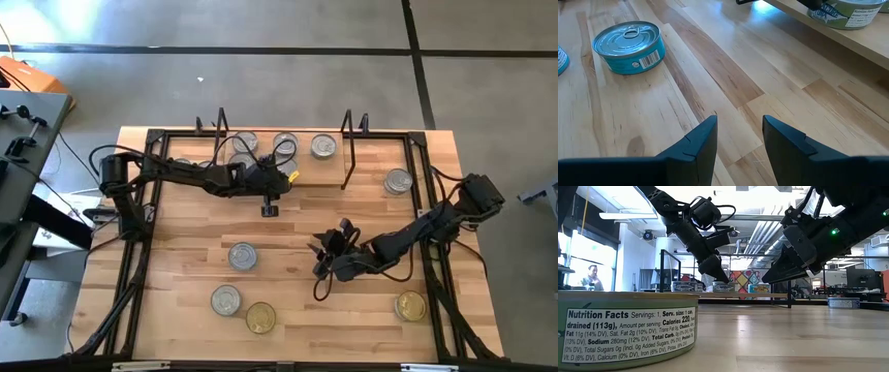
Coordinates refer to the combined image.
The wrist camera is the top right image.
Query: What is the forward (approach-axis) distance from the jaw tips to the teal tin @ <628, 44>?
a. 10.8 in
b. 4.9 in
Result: b
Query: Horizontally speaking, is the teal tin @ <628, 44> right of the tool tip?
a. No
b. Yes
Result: a
